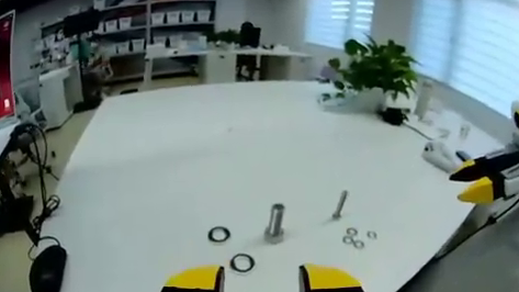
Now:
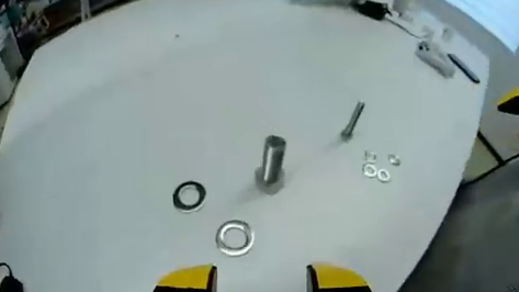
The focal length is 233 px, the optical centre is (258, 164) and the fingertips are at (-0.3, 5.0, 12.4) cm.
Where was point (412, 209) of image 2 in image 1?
[379, 269]
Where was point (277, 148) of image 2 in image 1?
[278, 211]
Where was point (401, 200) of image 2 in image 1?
[372, 261]
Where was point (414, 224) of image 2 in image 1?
[379, 279]
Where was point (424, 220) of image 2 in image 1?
[389, 276]
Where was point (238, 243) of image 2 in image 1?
[243, 268]
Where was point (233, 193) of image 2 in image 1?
[248, 239]
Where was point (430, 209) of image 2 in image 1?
[397, 269]
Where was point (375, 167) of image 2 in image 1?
[355, 238]
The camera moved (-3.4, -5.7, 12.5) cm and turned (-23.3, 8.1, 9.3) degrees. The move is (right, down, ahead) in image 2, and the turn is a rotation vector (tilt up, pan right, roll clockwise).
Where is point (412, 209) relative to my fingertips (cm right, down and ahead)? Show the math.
Same point in image 1: (379, 269)
Lens distortion: large, but it has little effect on this depth
With the camera's turn undone = (379, 269) rotated by (23.3, -8.1, -9.3) degrees = (339, 150)
Parallax in x = 339 − 412 = -73 px
Pixels from centre = 339 − 258 = 81 px
Depth = (focal length × move right − pixels from centre × move ahead) / parallax = (233 × (-3.4) − 81 × 12.5) / (-73) = (-792.2 − 1012.5) / (-73) = -1804.7 / (-73) = 24.7 cm
Right of the camera ≈ 19.5 cm
Down from the camera ≈ 5.7 cm
Offset = (right, down, depth) − fingertips = (19.5, 5.7, 24.7) − (-0.3, 5.0, 12.4) = (19.8, 0.7, 12.3) cm
Would closing now pinch that exact spot? no
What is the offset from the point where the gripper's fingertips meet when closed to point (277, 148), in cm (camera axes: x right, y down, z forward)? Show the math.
Same point in image 1: (278, 211)
Lens distortion: small
With the camera's turn undone = (278, 211) rotated by (23.3, -8.1, -9.3) degrees = (244, 114)
Parallax in y = 114 − 148 = -34 px
Pixels from centre = 114 − 164 = -50 px
Depth = (focal length × move down − pixels from centre × move ahead) / parallax = (233 × (-5.7) − (-50) × 12.5) / (-34) = (-1328.1 − (-625)) / (-34) = -703.1 / (-34) = 20.7 cm
Right of the camera = (x − centre x) × depth / focal length = (277 − 258) × 20.7 / 233 = 1.7 cm
Down from the camera = (y − centre y) × depth / focal length = (148 − 164) × 20.7 / 233 = -1.4 cm
Offset = (right, down, depth) − fingertips = (1.7, -1.4, 20.7) − (-0.3, 5.0, 12.4) = (2.0, -6.4, 8.3) cm
Would closing now pinch that exact spot? no
